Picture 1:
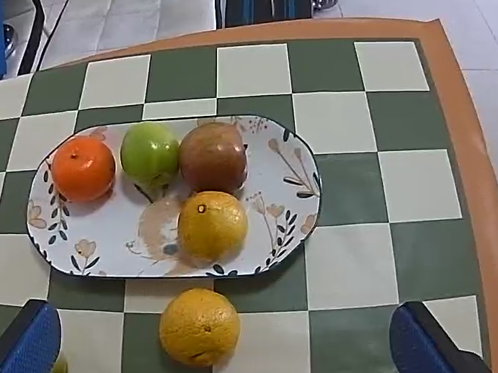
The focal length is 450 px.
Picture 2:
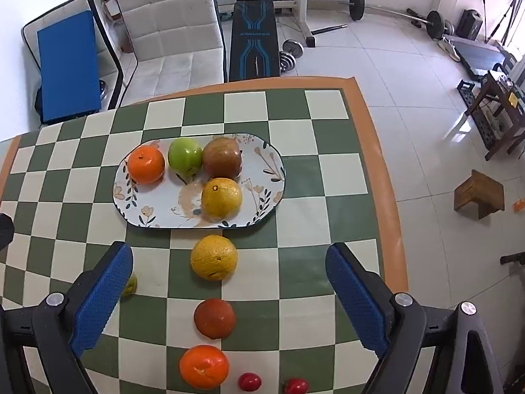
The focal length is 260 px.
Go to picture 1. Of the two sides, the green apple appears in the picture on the left.
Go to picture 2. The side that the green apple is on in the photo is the left.
